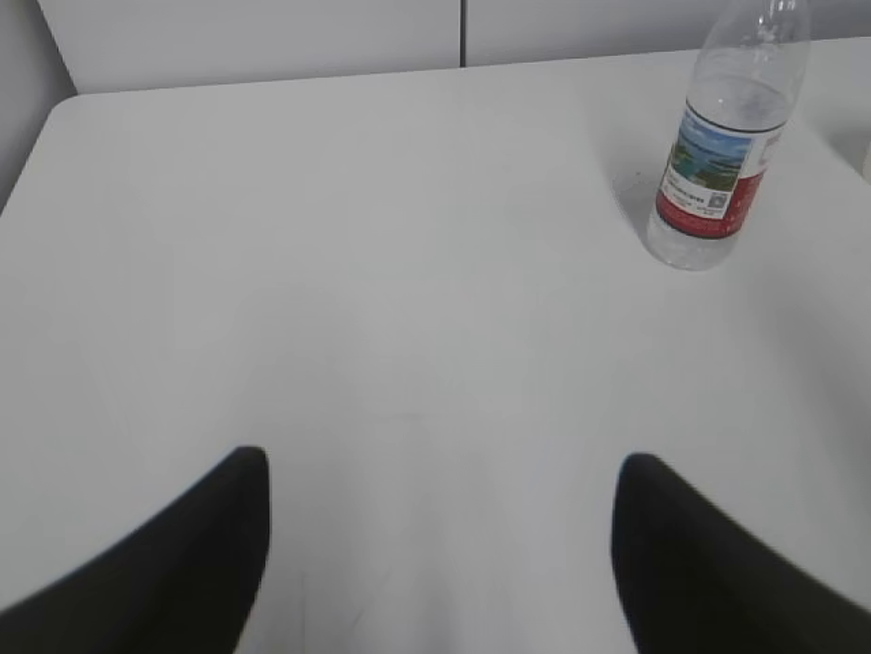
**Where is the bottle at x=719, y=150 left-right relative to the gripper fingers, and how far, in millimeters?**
Right: 172 millimeters

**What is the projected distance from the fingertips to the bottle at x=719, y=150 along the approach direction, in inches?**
13.1 inches

